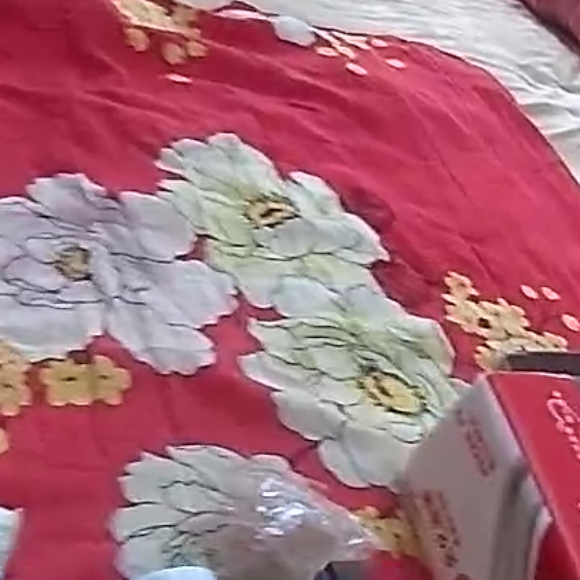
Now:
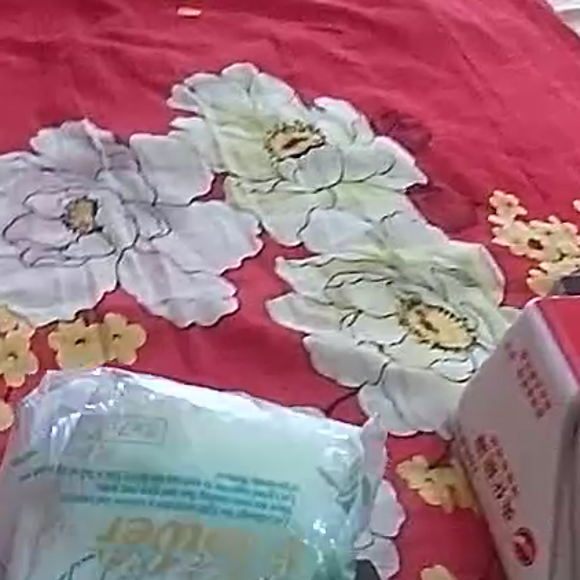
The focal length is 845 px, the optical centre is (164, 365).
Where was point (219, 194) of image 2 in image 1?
[199, 254]
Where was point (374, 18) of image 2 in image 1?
[349, 99]
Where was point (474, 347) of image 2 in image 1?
[424, 412]
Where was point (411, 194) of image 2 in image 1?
[374, 269]
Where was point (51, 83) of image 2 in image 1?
[49, 134]
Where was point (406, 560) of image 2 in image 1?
out of view
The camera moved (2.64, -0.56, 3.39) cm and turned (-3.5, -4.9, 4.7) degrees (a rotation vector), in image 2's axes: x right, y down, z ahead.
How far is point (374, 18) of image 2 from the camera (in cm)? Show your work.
Match in image 1: (349, 99)
Lens distortion: too large to triangulate
Estimated depth ≈ 61.9 cm
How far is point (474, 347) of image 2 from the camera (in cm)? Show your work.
Match in image 1: (424, 412)
Lens distortion: too large to triangulate
Estimated depth ≈ 41.7 cm
